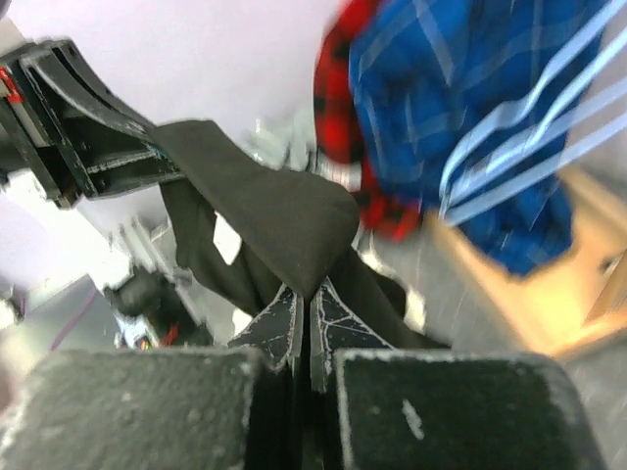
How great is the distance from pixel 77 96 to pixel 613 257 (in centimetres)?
67.4

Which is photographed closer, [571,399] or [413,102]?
[571,399]

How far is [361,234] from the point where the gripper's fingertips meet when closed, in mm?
549

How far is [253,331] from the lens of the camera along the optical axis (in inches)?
3.41

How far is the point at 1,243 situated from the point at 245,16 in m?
0.67

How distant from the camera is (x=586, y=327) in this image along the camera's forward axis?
18.15 inches

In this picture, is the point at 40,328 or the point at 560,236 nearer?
the point at 560,236

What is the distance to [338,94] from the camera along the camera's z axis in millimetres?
492

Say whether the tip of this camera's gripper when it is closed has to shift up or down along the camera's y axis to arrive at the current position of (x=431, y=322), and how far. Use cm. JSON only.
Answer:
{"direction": "down", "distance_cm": 11.1}

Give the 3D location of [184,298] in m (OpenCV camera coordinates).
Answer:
(-0.233, 0.112, 0.691)

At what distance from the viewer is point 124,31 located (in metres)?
0.68

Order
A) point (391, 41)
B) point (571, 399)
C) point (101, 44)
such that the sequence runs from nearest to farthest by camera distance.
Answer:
1. point (571, 399)
2. point (391, 41)
3. point (101, 44)

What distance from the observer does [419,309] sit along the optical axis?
1.846 ft

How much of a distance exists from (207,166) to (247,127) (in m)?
0.70

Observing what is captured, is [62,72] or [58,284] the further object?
[58,284]

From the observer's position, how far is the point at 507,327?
1.684 ft

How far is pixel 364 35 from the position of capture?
0.39 metres

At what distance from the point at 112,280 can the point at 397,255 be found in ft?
1.46

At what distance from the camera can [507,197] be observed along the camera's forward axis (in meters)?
0.55

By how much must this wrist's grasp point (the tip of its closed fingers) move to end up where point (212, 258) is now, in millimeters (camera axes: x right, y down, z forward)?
(-63, -3, 95)

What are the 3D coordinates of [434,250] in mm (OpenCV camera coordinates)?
(202, 23, 636)

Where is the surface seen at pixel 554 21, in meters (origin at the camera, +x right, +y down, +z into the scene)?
(0.287, -0.257, 0.452)

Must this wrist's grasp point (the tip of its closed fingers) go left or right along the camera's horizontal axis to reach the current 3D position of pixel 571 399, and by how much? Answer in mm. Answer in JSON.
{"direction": "right", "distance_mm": 24}

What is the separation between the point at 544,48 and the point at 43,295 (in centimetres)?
97.9

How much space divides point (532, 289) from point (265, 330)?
57.3 centimetres

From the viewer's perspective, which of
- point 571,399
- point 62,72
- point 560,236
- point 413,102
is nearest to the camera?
point 571,399

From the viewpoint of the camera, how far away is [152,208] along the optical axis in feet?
2.95
